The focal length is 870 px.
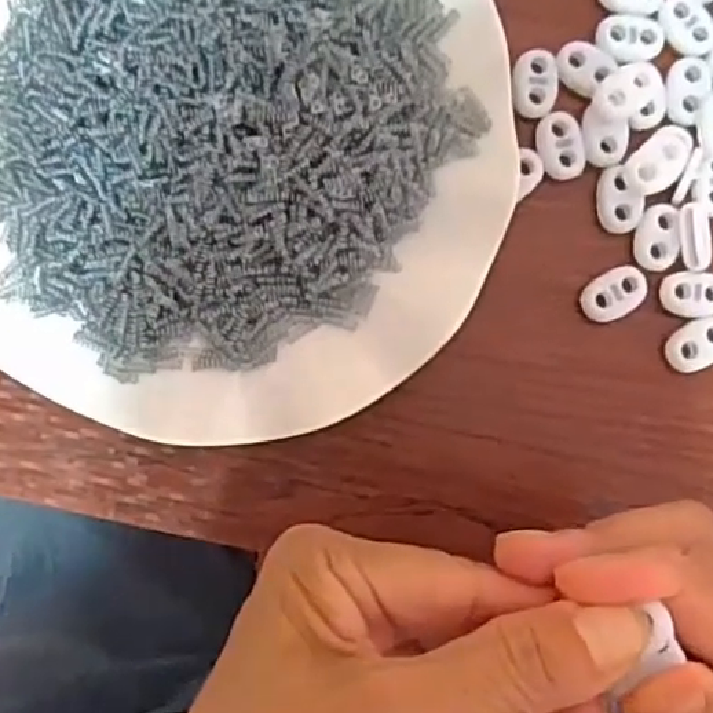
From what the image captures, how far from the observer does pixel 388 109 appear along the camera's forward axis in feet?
0.916

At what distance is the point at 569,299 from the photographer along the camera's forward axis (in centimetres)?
30.2

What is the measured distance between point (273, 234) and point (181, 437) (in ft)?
0.232

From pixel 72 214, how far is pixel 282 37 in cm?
8.7

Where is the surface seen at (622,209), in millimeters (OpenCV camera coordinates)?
(90, -49, 300)

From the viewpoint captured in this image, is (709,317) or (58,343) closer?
(58,343)

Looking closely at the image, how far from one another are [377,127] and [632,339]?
113 mm

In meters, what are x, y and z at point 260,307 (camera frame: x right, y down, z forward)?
(-0.031, -0.016, 0.280)

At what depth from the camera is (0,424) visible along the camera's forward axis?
29.0 centimetres

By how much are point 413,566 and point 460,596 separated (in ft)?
0.042

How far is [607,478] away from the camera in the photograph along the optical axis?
302mm

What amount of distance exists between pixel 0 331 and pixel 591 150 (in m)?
0.203

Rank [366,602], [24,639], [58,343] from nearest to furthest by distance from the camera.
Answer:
[366,602]
[58,343]
[24,639]

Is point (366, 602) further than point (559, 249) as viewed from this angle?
No

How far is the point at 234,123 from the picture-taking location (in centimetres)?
27.6

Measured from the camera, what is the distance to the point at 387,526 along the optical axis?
29.6cm

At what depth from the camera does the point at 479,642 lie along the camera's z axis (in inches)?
6.92

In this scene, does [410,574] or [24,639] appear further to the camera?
[24,639]

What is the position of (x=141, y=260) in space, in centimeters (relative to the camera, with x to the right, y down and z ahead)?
(-6.9, -3.0, 27.5)

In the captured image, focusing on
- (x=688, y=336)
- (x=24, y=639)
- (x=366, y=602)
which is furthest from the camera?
(x=24, y=639)

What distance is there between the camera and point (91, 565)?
0.416m

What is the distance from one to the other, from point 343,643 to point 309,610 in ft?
0.034

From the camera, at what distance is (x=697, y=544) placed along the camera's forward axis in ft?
0.759
